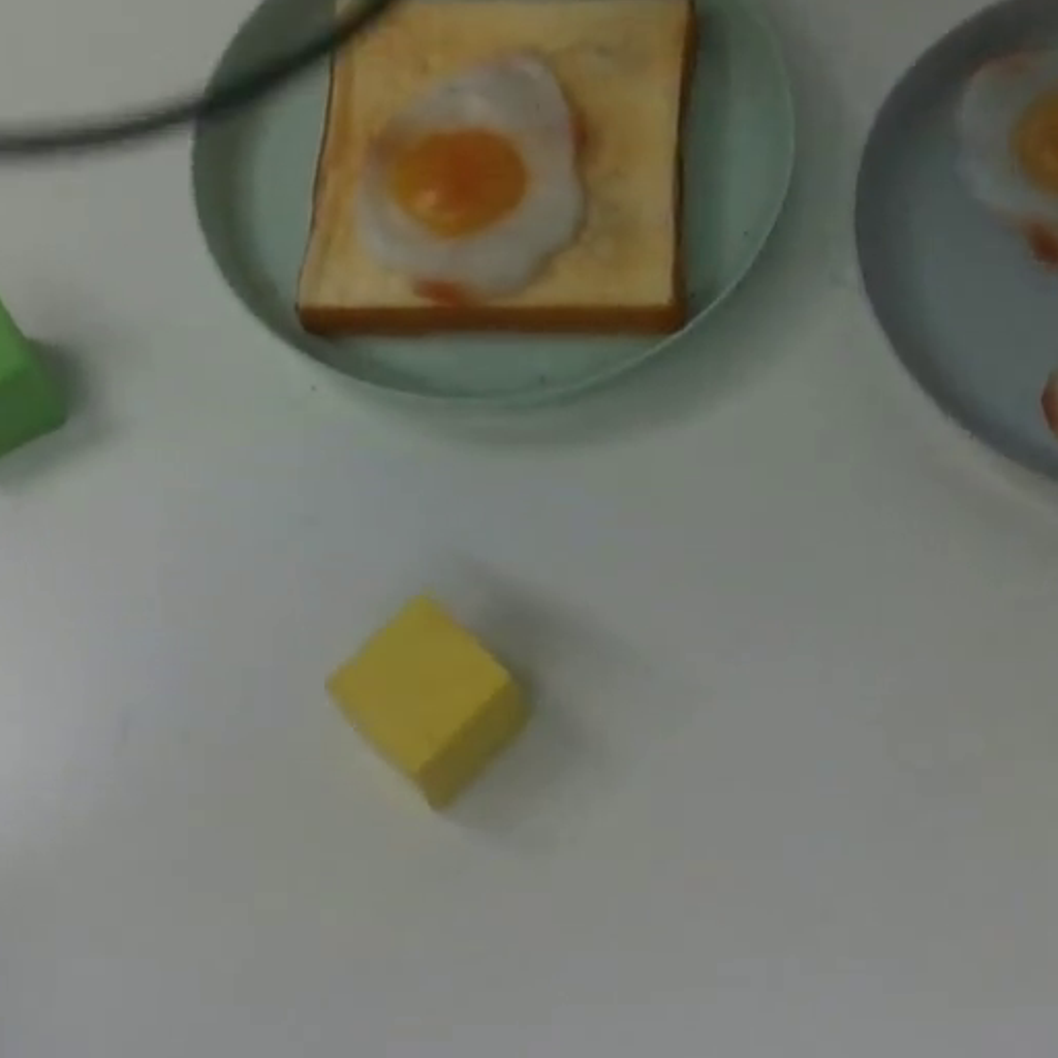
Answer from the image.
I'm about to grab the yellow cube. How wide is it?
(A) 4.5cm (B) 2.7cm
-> A
